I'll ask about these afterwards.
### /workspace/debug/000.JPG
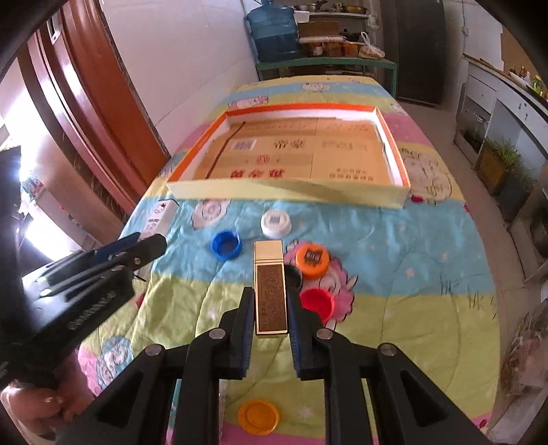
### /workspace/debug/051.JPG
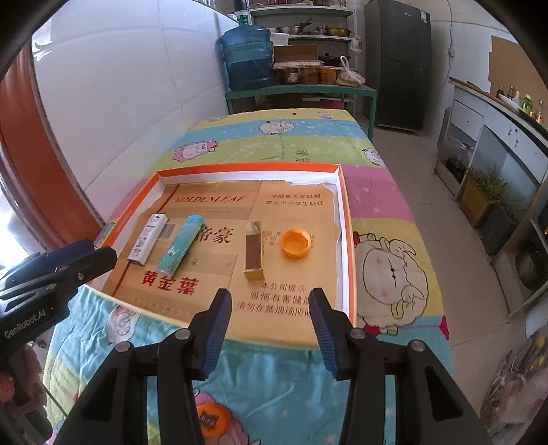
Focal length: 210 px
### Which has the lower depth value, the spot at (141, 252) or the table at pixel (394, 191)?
spot at (141, 252)

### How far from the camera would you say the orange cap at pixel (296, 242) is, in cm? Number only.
21.7

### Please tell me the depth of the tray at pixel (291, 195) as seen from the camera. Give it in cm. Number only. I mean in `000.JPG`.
22.7

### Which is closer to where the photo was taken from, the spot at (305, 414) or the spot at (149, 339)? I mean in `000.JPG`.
spot at (305, 414)

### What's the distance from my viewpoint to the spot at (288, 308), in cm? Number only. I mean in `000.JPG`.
10.5

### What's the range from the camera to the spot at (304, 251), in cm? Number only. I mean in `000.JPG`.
18.3

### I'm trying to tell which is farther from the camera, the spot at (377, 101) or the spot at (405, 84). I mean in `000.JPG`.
spot at (405, 84)

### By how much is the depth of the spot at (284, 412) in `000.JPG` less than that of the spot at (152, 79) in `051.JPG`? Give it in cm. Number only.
24.0

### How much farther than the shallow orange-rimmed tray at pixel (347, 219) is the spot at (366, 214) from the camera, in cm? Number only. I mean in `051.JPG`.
4.0

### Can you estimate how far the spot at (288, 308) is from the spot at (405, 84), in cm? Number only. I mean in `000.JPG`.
241.3

